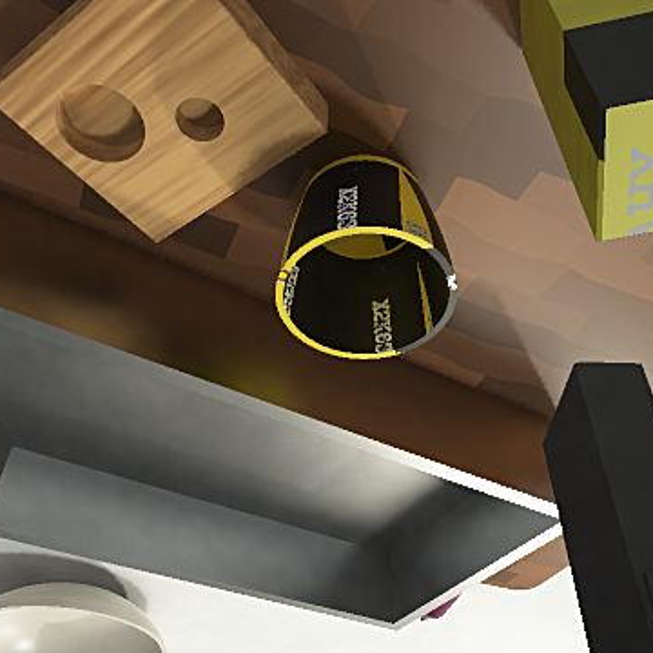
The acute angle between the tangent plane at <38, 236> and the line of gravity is 0°.
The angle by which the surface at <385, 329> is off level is 85°.
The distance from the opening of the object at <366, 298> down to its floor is 1.5 inches.
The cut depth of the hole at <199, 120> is 0.3 inches.
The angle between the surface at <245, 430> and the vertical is 90°.
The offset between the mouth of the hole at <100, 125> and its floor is 0.3 inches.
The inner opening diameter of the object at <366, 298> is 1.7 inches.
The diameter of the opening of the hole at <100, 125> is 0.9 inches.
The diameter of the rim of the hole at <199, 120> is 0.5 inches.
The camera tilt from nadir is 46°.
